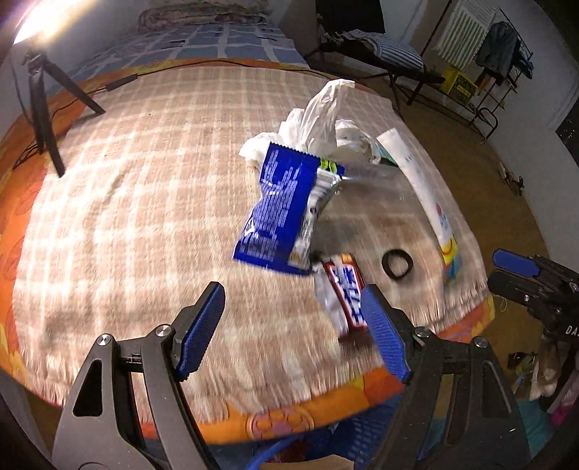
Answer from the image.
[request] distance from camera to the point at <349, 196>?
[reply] 24.6 centimetres.
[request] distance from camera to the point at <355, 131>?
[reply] 22.4 centimetres.
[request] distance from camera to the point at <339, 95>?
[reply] 14.2 centimetres.
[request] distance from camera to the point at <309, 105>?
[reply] 16.4 centimetres.
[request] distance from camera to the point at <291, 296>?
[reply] 17.6 centimetres.
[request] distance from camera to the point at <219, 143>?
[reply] 23.9 centimetres.
